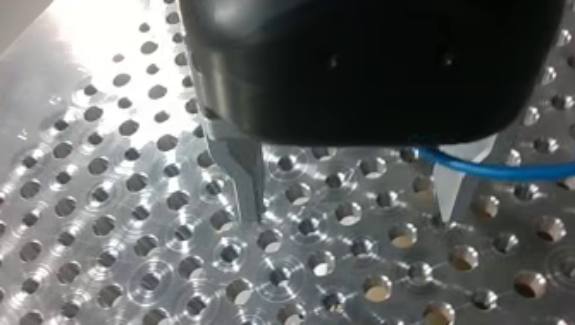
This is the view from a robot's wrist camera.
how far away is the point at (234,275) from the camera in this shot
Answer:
17.3 cm
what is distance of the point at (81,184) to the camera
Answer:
20.8 cm
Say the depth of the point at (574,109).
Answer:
18.1 cm
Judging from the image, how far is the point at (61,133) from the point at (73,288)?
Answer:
7.3 cm
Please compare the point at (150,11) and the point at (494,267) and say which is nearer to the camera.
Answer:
the point at (494,267)
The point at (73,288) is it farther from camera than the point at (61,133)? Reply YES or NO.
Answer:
NO
